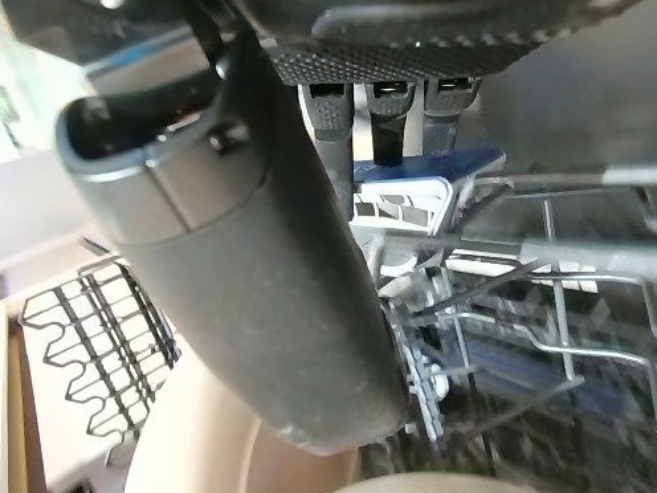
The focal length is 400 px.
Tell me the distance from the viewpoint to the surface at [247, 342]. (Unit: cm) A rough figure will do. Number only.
7
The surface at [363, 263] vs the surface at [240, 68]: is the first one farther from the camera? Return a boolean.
true
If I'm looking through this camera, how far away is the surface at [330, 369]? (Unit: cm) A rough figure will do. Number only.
8
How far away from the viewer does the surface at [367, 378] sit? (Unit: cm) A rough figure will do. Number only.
9
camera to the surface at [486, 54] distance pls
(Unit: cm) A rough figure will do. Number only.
7
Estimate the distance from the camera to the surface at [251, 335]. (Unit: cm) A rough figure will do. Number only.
7
